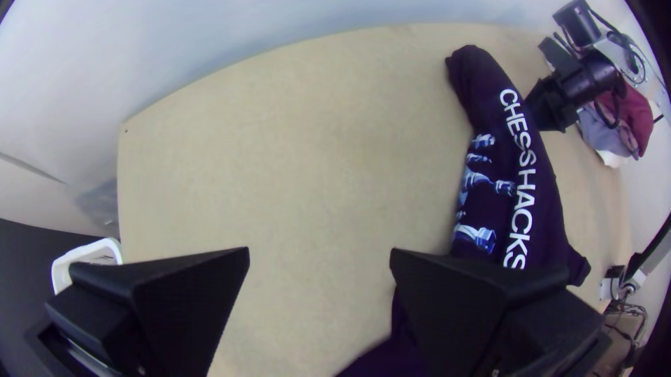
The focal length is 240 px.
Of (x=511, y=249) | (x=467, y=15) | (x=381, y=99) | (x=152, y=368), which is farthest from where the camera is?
(x=467, y=15)

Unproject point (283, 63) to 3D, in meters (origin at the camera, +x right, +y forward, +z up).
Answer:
(-0.058, 0.358, 0.217)

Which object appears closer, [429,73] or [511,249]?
[511,249]

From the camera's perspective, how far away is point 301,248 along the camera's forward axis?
29.3cm

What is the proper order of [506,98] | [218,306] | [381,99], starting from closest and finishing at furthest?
[218,306] < [506,98] < [381,99]

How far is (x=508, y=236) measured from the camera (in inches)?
8.09

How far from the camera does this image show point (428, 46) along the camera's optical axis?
34.5 centimetres

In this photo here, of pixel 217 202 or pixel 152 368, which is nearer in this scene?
pixel 152 368

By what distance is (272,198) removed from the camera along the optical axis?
1.016 feet

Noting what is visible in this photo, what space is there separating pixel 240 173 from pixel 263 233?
0.295 ft

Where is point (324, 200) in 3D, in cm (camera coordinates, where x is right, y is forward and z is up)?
(0.8, 30.3, -0.8)

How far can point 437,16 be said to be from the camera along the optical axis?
1.273 ft

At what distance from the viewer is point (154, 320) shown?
0.04 metres

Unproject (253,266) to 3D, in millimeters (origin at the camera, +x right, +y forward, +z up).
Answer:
(-84, 293, -94)

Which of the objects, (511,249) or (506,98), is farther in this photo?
(506,98)

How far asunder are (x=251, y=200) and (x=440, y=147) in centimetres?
27.1

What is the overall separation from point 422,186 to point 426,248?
81 mm

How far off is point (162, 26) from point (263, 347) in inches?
19.68

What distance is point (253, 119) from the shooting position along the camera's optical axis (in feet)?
1.11

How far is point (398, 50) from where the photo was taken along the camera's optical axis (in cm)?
34.6

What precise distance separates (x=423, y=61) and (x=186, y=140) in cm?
41.6

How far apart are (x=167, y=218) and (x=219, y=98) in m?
0.21

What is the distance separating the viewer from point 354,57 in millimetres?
348
